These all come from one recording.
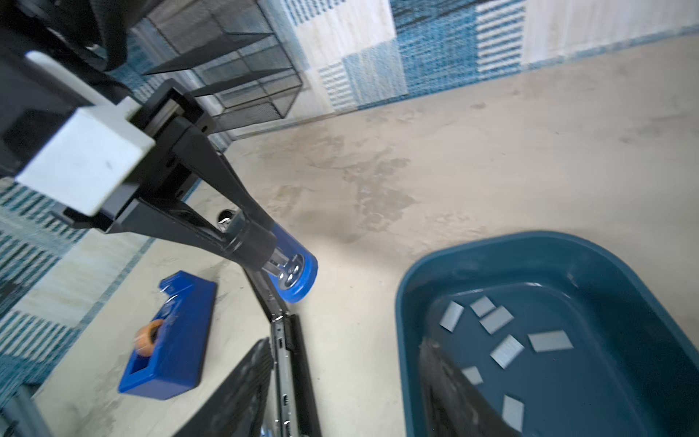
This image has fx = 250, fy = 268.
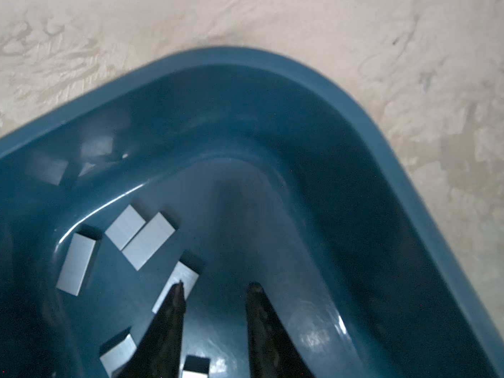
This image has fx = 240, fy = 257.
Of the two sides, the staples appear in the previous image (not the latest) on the right.
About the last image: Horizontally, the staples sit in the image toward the left.
